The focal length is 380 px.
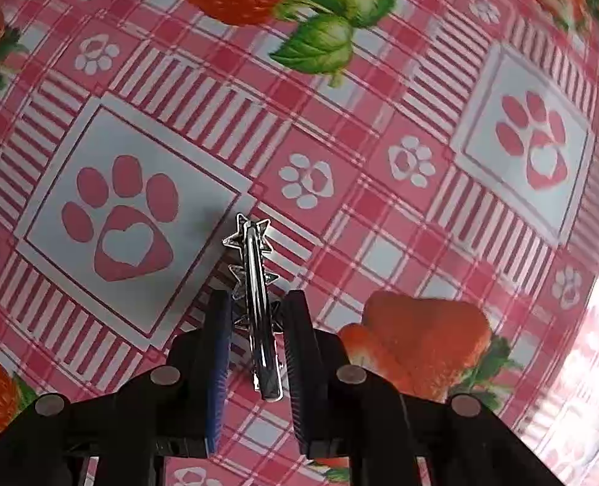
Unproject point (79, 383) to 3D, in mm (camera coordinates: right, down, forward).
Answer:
(-82, 57, 121)

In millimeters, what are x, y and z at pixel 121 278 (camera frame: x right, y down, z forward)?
(-62, 13, 124)

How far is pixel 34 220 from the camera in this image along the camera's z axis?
4.73 inches

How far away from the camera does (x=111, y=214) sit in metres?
0.124

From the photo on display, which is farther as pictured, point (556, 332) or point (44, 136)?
point (556, 332)

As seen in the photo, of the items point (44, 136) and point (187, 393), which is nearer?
point (187, 393)

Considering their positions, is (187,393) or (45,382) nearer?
(187,393)

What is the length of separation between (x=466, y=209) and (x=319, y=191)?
0.059 meters

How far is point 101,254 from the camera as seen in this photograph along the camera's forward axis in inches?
4.85

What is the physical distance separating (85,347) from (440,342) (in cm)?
13.4

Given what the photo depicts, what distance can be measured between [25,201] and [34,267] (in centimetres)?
2.7

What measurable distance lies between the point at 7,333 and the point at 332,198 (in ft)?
0.460

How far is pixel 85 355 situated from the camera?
0.122 meters

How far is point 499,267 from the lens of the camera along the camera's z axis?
0.139 m

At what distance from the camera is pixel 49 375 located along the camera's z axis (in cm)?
12.0

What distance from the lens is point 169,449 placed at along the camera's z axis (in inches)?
2.43

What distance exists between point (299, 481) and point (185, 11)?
19.2cm

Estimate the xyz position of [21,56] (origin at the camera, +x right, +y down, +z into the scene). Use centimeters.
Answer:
(-11.9, -8.0, 11.7)

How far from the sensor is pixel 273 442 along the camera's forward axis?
0.421 feet

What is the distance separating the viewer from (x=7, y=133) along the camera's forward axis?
0.386 ft
